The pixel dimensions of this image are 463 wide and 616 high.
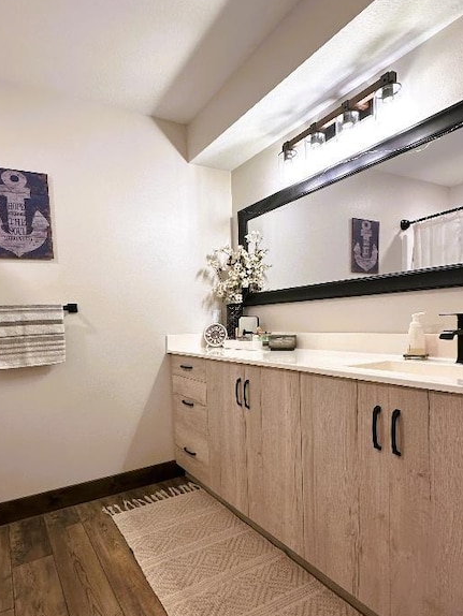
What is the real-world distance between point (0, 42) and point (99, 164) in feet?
2.27

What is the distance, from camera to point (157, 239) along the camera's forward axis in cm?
243

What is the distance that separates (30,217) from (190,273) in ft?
3.44

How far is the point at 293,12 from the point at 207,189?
1139 millimetres

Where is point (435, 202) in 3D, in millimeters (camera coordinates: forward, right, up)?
(1650, 827, 422)

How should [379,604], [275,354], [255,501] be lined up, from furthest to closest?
1. [275,354]
2. [255,501]
3. [379,604]

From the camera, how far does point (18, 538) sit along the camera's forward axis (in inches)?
65.3

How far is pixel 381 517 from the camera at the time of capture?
1137mm

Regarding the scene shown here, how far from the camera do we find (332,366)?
1.38 meters

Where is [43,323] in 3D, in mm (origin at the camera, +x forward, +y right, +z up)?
(1925, -1059, -93)

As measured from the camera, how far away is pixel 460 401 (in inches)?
38.7

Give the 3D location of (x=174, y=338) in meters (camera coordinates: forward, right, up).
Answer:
(2.46, -0.41, -0.22)

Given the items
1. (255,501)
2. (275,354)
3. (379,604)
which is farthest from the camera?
(275,354)

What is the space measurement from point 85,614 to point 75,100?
260cm

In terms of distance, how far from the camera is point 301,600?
130 cm

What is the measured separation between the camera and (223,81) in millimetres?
2192

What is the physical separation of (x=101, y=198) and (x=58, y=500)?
1852mm

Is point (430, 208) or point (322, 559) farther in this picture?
point (430, 208)

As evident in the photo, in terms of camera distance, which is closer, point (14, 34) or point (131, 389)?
point (14, 34)

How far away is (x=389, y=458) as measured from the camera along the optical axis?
112 cm

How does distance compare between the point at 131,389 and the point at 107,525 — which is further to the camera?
the point at 131,389

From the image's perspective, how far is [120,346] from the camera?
7.43 ft

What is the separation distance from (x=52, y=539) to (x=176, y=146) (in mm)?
2499
